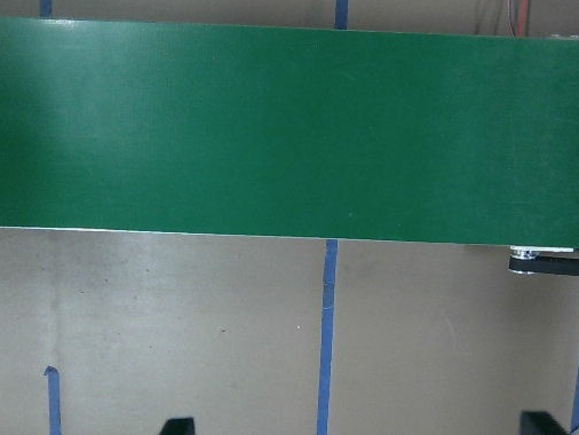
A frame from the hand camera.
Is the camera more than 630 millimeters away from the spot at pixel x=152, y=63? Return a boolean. False
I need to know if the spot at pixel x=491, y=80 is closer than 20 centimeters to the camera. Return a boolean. False
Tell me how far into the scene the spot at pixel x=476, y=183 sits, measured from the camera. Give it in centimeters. The spot at pixel x=476, y=183 sits about 38.5 centimeters away.
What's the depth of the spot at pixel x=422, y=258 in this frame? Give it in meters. It's 0.466 meters away.
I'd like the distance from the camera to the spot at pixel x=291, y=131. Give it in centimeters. It's 38.5 centimeters away.
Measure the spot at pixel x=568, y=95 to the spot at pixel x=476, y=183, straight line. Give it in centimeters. About 9.0 centimeters.
